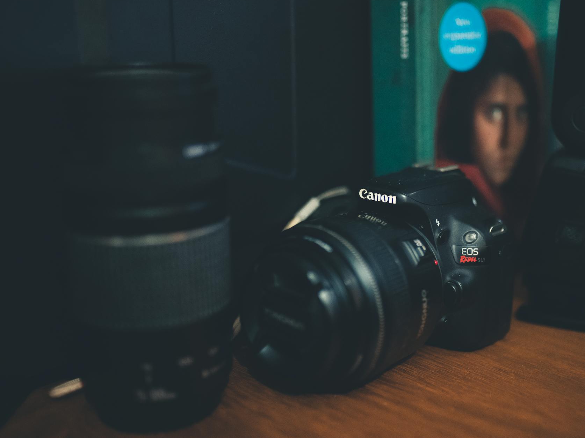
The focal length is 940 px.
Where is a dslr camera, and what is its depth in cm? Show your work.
Pixel: (381, 283)
Opposite edges: (248, 339), (508, 229)
Size in pixels = √((508 − 248)² + (339 − 229)²) = 282 px
True size ≈ 14.0 cm
Depth = focal length × true size ÷ size in pixels = 940 × 14.0 ÷ 282 = 46.7 cm
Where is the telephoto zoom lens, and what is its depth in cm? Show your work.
Pixel: (146, 244)
Opposite edges: (138, 66), (158, 429)
Size in pixels = √((158 − 138)² + (429 − 66)²) = 364 px
True size ≈ 16.0 cm
Depth = focal length × true size ÷ size in pixels = 940 × 16.0 ÷ 364 = 41.3 cm
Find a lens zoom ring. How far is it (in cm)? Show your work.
Pixel: (150, 278)
Opposite edges: (70, 285), (229, 269)
Size in pixels = √((229 − 70)² + (285 − 269)²) = 160 px
True size ≈ 7.0 cm
Depth = focal length × true size ÷ size in pixels = 940 × 7.0 ÷ 160 = 41.1 cm
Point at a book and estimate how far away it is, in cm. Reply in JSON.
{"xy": [465, 85], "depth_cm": 58.7}
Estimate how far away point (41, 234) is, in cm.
45.1
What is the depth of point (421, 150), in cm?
57.3
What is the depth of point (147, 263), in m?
0.409
